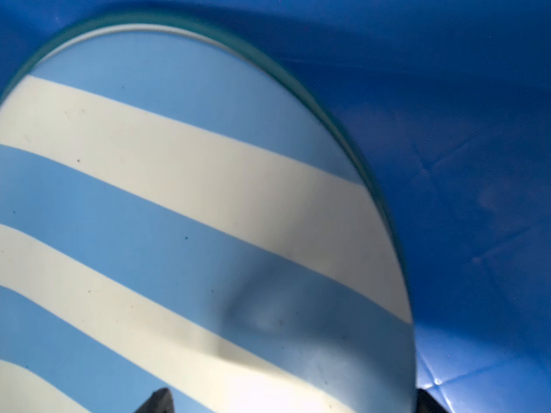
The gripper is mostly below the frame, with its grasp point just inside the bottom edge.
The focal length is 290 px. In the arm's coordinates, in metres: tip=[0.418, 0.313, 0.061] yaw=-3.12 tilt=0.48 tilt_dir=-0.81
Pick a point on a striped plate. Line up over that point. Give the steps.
Striped plate: pixel (177, 249)
Going straight down, the gripper lands at: (290, 403)
Offset right in the picture ≈ -0.041 m
Offset up in the picture ≈ 0.046 m
Picture right, in the arm's axes = (cos(yaw), sin(yaw)) = (cos(-3.12), sin(-3.12)) = (-1.000, -0.022)
Picture up, in the arm's axes = (-sin(yaw), cos(yaw)) = (0.022, -1.000)
Move = offset right * picture right + offset up * picture up = -0.041 * (-1.000, -0.022) + 0.046 * (0.022, -1.000) = (0.042, -0.045) m
New position = tip + move = (0.418, 0.313) + (0.042, -0.045) = (0.460, 0.268) m
Distance to move = sqrt(0.042^2 + (-0.045)^2) = 0.062 m
Already lined up (within 0.02 m)? 0.062 >= 0.02, so no
